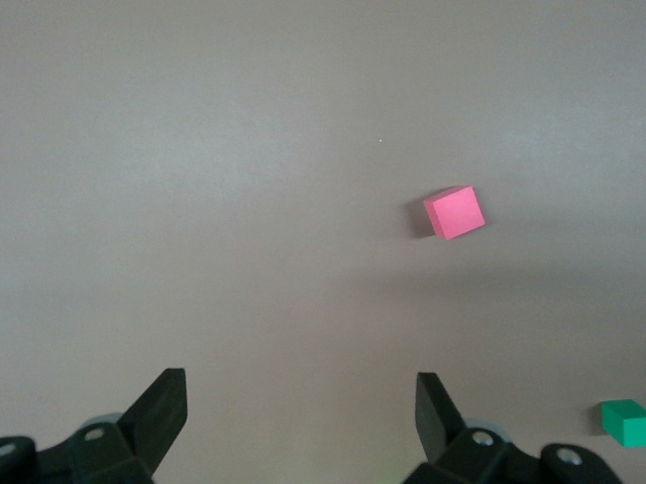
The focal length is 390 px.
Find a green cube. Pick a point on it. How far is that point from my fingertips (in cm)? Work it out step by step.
Where the fingertips would meet: at (301, 394), depth ~ 16.4 cm
Green cube: at (622, 415), depth ~ 61.8 cm
Forward = object depth - fingertip depth = 61.8 - 16.4 = 45.4 cm
Right of the fingertips ~ 48.2 cm
Down from the fingertips ~ 20.8 cm
Total distance = sqrt(forward**2 + right**2 + down**2) = sqrt(45.4**2 + 48.2**2 + 20.8**2) = 69.4 cm
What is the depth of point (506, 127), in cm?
58.9
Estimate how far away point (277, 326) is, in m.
0.651
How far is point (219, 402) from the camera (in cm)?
67.6
